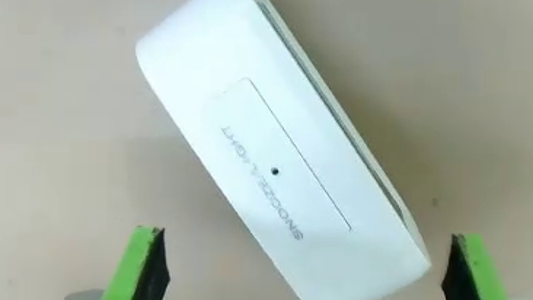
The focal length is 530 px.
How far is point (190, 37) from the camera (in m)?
0.180
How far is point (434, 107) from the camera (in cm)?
23.8
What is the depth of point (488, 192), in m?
0.239
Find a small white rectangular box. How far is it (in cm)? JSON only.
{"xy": [274, 165], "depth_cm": 18.0}
